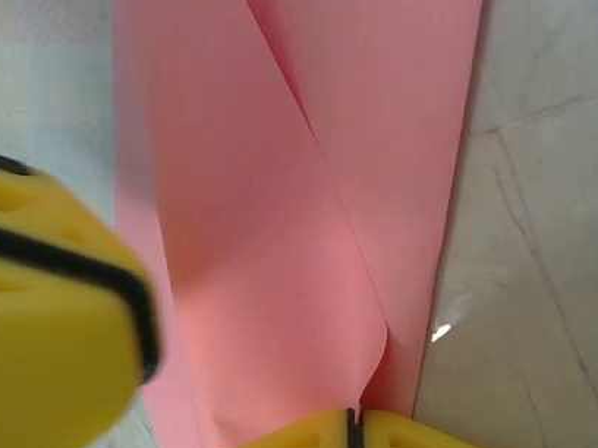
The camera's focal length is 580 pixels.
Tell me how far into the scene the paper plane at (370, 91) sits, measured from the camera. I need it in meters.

~0.080 meters.

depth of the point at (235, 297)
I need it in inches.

~4.5 inches.

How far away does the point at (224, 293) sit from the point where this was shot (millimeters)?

~116 millimeters.

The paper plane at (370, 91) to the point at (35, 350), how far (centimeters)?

~5.2 centimeters.

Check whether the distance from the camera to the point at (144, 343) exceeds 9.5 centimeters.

No.

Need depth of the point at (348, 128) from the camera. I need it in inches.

~3.3 inches.

